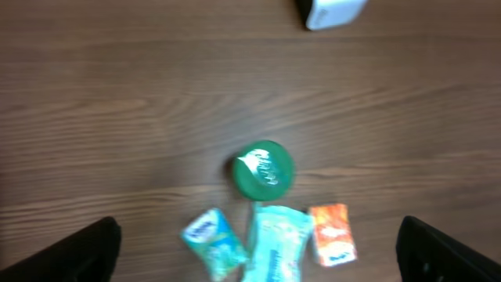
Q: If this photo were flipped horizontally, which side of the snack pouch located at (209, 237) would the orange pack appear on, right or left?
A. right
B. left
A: B
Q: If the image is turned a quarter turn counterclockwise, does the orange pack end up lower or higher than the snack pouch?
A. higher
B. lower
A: A
